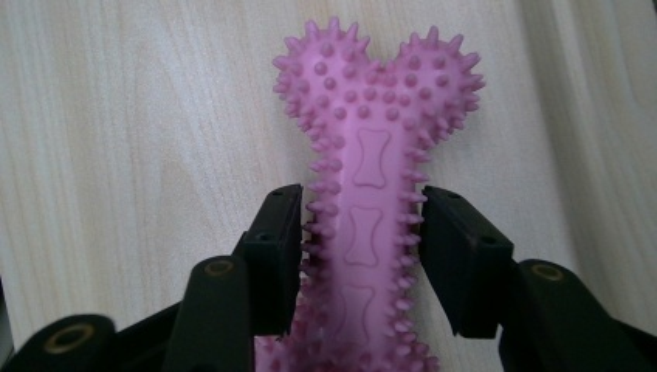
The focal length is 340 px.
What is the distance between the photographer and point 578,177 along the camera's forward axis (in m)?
0.11

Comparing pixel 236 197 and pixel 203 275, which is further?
pixel 236 197

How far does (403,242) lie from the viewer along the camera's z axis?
7.7 centimetres

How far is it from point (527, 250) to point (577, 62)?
0.219 feet

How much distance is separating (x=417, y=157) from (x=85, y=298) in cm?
12.3

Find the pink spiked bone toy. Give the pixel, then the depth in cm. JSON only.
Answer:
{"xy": [364, 202], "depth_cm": 7.7}

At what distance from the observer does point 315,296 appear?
0.257ft

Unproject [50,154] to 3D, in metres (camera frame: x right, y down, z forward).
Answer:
(-0.100, -0.011, 0.120)

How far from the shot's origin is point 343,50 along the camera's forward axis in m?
0.08

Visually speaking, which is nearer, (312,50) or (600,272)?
(312,50)

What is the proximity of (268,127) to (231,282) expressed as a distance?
68mm

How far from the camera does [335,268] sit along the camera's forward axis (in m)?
0.08

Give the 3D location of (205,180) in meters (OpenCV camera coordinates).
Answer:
(-0.043, -0.002, 0.118)

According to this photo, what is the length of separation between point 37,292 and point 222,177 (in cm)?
7.8

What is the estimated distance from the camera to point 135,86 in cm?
12.0

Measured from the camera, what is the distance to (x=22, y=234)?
12.0cm

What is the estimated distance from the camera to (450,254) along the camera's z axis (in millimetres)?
77
